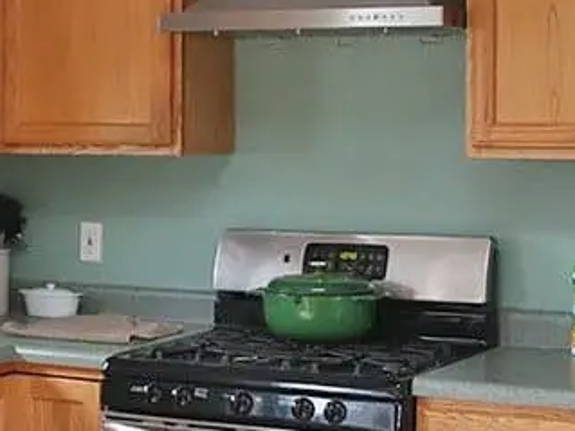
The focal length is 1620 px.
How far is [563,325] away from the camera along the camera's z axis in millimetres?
4024

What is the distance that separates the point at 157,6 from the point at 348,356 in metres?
1.03

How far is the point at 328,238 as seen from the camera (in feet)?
13.9

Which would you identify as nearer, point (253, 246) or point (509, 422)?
point (509, 422)

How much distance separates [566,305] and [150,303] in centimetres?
116

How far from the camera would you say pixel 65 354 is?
3.85 m

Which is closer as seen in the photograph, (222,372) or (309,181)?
(222,372)

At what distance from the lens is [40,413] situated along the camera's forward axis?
3.93 meters

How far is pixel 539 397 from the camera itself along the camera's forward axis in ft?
11.2

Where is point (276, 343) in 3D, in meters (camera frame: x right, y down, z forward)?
(-0.03, 0.32, 4.02)

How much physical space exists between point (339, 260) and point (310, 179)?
25cm

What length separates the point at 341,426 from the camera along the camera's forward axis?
3.53 m

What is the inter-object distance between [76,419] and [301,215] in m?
0.86

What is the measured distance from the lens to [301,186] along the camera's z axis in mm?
4325

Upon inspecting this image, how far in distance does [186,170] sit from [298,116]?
0.37 m

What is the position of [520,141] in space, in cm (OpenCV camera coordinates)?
(53, -17, 373)

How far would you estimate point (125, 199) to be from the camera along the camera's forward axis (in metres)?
4.55

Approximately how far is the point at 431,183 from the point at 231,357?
2.46ft

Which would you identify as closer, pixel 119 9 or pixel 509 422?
pixel 509 422

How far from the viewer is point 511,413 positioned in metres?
3.46

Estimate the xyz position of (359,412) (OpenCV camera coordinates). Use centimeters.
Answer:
(15, 42, 352)
